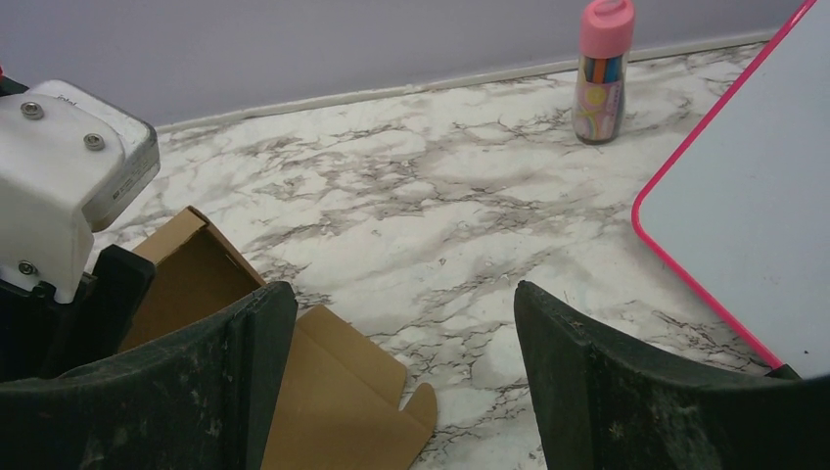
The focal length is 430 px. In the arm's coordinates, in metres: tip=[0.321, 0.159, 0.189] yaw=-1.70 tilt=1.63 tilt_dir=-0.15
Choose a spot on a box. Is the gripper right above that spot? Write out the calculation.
Box: pixel (341, 428)
Where the gripper would land: (477, 450)
Offset right in the picture: about -0.094 m
Offset up in the picture: about 0.021 m
Picture right, in the arm's axes = (cos(yaw), sin(yaw)) = (cos(-1.70), sin(-1.70)) = (-0.129, -0.992)
Picture up, in the arm's axes = (-sin(yaw), cos(yaw)) = (0.992, -0.129)
Move = offset right * picture right + offset up * picture up = -0.094 * (-0.129, -0.992) + 0.021 * (0.992, -0.129) = (0.033, 0.091) m
Goal = tip + move = (0.321, 0.159) + (0.033, 0.091) = (0.354, 0.250) m
Distance to move = sqrt(0.033^2 + 0.091^2) = 0.097 m
Lined up (within 0.02 m)? 0.097 >= 0.02, so no
